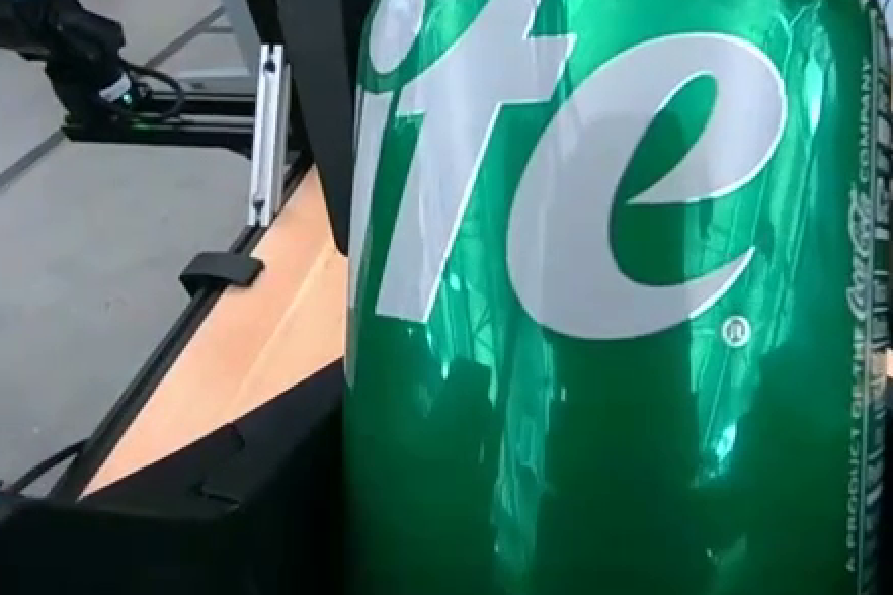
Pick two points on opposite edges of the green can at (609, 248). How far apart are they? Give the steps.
Actual size ≈ 5.5 cm
Opposite edges: (353, 248), (885, 248)
Size in pixels = 885 - 353 = 532 px
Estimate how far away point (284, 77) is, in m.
0.552
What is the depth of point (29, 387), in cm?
142.1
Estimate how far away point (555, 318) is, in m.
0.059
